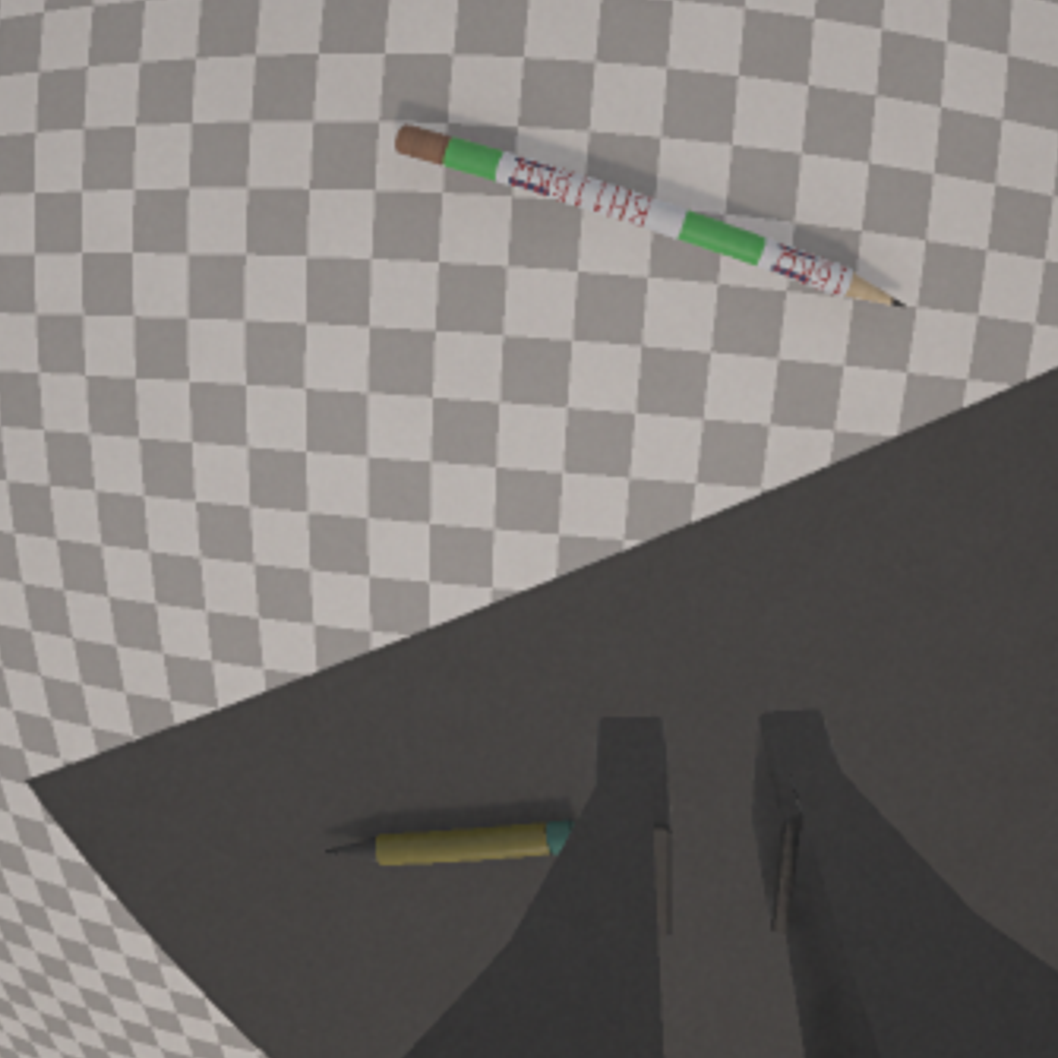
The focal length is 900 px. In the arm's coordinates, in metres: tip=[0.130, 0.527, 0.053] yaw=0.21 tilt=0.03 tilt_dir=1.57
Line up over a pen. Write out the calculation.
Pen: pixel (636, 210)
Spot straight below the gripper: (666, 485)
Error right in the image ≈ -0.006 m
Error up in the image ≈ 0.073 m
Image right, in the arm's axes = (cos(yaw), sin(yaw)) = (cos(0.21), sin(0.21)) = (0.978, 0.208)
Image up, in the arm's axes = (-sin(yaw), cos(yaw)) = (-0.208, 0.978)
Move = error right · image right + error up · image up = -0.006 · (0.978, 0.208) + 0.073 · (-0.208, 0.978) = (-0.021, 0.070) m
New position = tip + move = (0.130, 0.527) + (-0.021, 0.070) = (0.109, 0.597) m
Distance to move = √((-0.021)² + 0.070²) = 0.073 m
Lined up already (within 0.02 m)? 0.073 ≥ 0.02, so no
